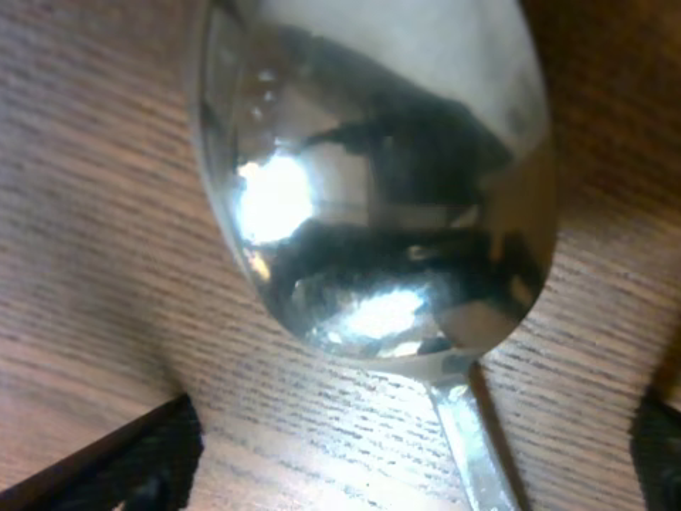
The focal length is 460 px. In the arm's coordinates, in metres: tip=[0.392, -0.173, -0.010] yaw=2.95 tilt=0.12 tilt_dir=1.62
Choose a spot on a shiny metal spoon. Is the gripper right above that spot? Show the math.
Shiny metal spoon: pixel (368, 101)
Spot straight below the gripper: (409, 417)
Gap right in the picture ≈ -0.004 m
Gap up in the picture ≈ 0.067 m
Picture right, in the arm's axes = (cos(yaw), sin(yaw)) = (cos(2.95), sin(2.95)) = (-0.982, 0.190)
Picture up, in the arm's axes = (-sin(yaw), cos(yaw)) = (-0.190, -0.982)
Move = gap right × picture right + gap up × picture up = -0.004 × (-0.982, 0.190) + 0.067 × (-0.190, -0.982) = (-0.009, -0.067) m
New position = tip + move = (0.392, -0.173) + (-0.009, -0.067) = (0.383, -0.240) m
Length of the move = √((-0.009)² + (-0.067)²) = 0.068 m
Lined up (within 0.02 m)? 0.068 ≥ 0.02, so no
